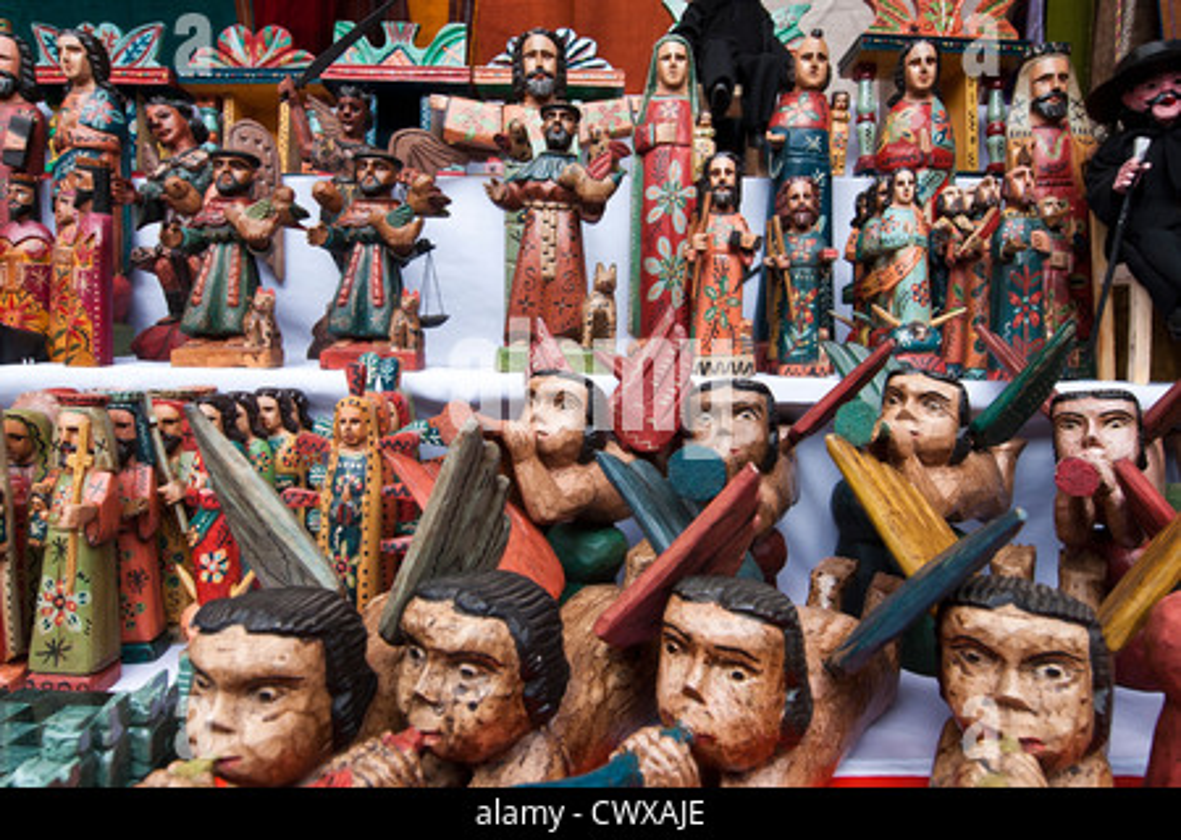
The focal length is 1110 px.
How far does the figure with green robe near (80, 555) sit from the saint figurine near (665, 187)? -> About 62.3 cm
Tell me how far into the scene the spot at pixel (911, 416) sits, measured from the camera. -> About 86.8 cm
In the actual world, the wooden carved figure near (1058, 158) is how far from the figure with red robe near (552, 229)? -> About 51.2 cm
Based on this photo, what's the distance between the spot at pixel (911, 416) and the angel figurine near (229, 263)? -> About 62.9 cm
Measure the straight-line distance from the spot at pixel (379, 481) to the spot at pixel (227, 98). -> About 73.8 cm
